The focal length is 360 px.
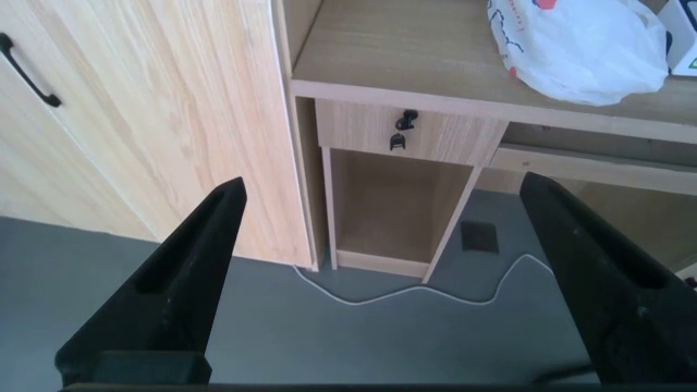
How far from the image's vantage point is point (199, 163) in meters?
0.722

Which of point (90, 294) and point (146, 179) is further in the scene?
point (90, 294)

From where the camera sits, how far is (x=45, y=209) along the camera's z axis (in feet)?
3.369

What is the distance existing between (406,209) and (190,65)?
0.743 meters

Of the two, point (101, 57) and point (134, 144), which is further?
point (134, 144)

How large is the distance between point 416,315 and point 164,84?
2.862 feet

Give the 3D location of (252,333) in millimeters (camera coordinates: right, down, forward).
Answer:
(-275, 370, 1037)

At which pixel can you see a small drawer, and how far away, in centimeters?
(408, 129), 55.2 centimeters

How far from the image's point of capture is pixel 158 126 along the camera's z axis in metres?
0.652

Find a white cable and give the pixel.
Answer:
[418, 288]

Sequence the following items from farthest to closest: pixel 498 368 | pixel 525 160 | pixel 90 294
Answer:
pixel 90 294 → pixel 498 368 → pixel 525 160

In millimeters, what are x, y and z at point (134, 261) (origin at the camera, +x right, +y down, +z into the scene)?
(-683, 184, 1157)

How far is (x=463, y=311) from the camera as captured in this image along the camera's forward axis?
3.552 feet

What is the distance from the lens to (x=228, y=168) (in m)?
0.721

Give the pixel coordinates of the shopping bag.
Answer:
(576,49)

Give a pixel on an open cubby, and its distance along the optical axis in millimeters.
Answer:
(393,212), 1102 millimeters

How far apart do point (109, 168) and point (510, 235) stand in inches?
45.67

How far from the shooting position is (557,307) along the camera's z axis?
1.092 meters

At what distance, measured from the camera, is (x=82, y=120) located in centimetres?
67.4

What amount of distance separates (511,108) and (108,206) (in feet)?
3.152

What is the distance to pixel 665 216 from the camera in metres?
0.865
